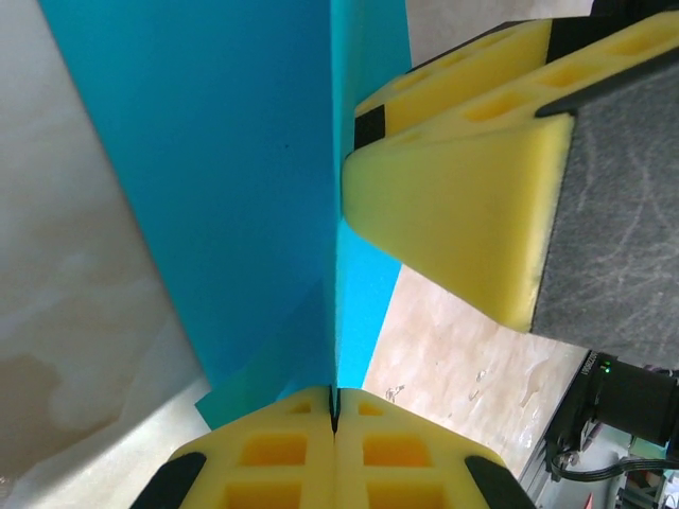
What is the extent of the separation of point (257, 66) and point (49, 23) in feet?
0.118

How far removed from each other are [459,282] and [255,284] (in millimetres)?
48

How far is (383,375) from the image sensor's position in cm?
15.7

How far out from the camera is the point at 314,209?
0.094 m

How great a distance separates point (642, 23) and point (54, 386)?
0.124 m

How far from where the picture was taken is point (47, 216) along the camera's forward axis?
2.87 inches

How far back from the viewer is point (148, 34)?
0.075 metres

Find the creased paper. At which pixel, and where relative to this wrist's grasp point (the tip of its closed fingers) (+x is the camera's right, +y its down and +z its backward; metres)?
(233, 191), offset (-0.022, -0.049, 0.003)

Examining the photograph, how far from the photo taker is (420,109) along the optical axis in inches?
4.12

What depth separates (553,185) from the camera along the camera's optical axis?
0.056m

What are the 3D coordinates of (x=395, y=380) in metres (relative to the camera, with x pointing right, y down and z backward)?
(0.025, 0.048, -0.164)

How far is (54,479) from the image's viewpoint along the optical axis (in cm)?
8.2

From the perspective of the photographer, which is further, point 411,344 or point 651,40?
point 411,344

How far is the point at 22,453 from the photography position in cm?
7.7

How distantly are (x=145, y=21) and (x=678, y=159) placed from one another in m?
0.087

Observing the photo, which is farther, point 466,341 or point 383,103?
point 466,341

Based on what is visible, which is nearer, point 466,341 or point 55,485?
point 55,485

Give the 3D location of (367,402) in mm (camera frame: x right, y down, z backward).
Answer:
(7, 28, -82)
